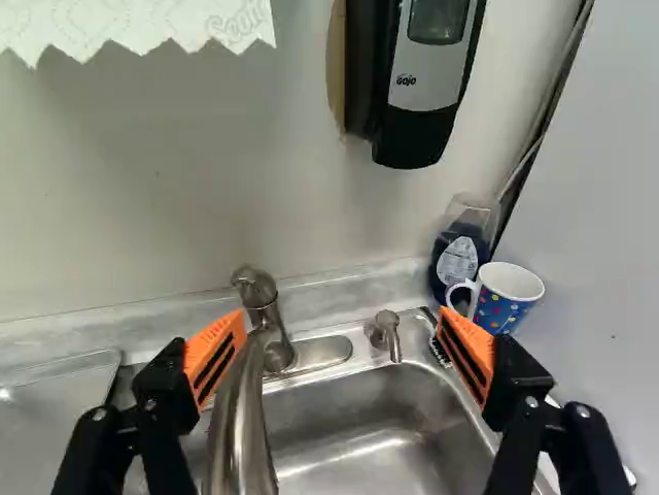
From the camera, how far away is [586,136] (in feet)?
0.960

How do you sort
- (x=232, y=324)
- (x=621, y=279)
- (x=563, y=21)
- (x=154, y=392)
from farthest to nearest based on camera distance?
(x=563, y=21)
(x=621, y=279)
(x=232, y=324)
(x=154, y=392)

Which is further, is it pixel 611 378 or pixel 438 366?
pixel 438 366

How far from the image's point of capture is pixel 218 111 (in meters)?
0.286

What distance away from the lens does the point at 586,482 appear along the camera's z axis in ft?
0.257

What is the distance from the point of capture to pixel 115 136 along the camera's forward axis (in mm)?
273

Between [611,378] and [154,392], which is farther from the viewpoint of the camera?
[611,378]

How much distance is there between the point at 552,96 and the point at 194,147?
1.669 feet

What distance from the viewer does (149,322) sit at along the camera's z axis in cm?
40.8

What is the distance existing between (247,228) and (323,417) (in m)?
0.357

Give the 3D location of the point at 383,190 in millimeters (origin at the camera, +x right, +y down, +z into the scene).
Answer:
(72, -109, 402)

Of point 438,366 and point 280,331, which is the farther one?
point 438,366

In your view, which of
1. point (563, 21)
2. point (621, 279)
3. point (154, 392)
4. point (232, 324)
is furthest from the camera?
point (563, 21)

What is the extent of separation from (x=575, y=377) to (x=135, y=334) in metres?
0.683

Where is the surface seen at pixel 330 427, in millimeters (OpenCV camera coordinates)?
(-17, 319, 460)

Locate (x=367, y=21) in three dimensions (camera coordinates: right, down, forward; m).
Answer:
(0.026, -0.218, 0.224)

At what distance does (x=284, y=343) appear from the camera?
0.378m

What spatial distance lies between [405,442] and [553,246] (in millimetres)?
441

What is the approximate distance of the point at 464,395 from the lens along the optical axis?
38.0 centimetres

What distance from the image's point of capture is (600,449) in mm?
84

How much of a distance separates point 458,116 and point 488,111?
4.9 centimetres

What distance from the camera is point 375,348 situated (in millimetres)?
448

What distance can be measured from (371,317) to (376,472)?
0.940ft
